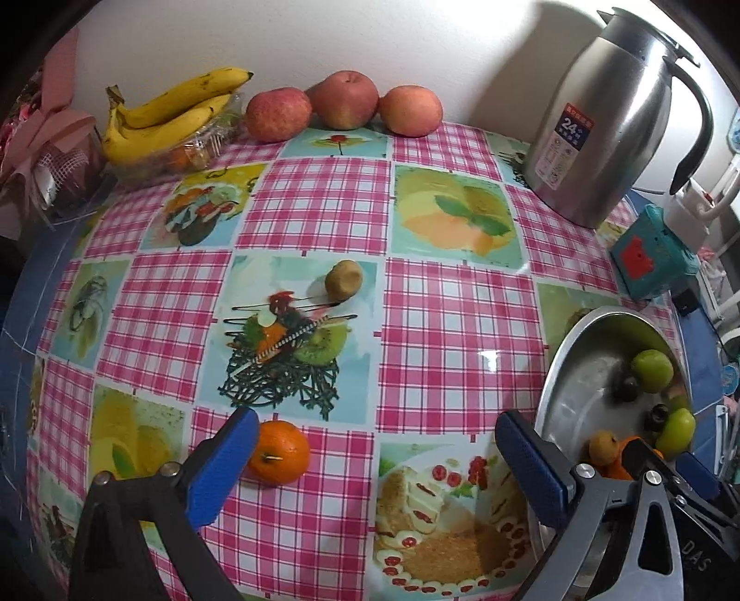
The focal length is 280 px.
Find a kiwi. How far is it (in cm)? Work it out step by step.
Location: (324, 345)
Edge pixels: (306, 363), (345, 324)
Span in the image = √((345 − 306)² + (363 − 324)²) = 55 px
Physical span ≈ 3.8 cm
Depth = focal length × physical span ÷ span in the image = 280 × 3.8 ÷ 55 = 19.3 cm
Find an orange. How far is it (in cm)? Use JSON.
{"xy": [281, 456], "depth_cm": 13.2}
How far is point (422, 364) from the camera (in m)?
0.185
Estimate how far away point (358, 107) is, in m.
0.259
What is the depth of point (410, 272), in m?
0.211
